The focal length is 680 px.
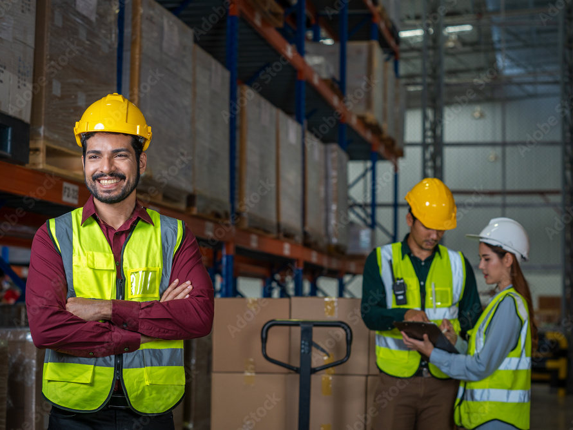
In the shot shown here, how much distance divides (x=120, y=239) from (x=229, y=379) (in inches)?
85.2

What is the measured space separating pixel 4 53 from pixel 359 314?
2578 mm

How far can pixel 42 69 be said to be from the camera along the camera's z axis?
341 cm

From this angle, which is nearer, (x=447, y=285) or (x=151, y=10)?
(x=447, y=285)

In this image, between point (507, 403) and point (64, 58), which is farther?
point (64, 58)

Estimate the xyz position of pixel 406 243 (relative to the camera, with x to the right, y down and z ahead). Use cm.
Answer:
(65, 15, 372)

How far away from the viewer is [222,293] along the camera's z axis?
6415mm

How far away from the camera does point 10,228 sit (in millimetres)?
5747

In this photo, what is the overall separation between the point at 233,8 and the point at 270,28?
0.89m

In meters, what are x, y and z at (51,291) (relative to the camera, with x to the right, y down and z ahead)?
(-0.75, 0.24, 2.20)

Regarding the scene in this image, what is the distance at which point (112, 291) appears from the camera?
2278 millimetres

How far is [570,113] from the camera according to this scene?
42.6 feet

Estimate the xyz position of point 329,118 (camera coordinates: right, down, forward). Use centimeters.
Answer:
(64, -141, 1002)

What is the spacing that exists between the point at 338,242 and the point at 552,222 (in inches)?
509

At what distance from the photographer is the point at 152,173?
4.32 metres

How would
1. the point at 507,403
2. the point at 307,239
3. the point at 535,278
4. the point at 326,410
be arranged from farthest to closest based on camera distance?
the point at 535,278, the point at 307,239, the point at 326,410, the point at 507,403

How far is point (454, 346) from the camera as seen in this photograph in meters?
3.31

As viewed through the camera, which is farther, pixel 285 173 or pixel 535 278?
pixel 535 278

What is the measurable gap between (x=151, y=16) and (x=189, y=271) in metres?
2.68

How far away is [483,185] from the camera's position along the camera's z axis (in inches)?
796

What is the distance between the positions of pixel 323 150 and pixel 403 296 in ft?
17.3

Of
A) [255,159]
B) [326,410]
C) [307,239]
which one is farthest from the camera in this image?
[307,239]

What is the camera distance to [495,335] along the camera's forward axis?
9.64 ft
